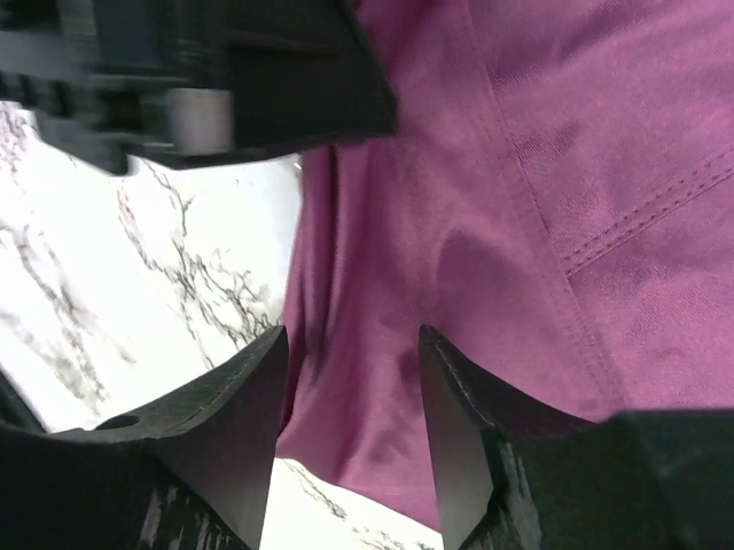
- Tell me which way, left or right, the TCP should go for the cloth at pixel (541, 217).
- right
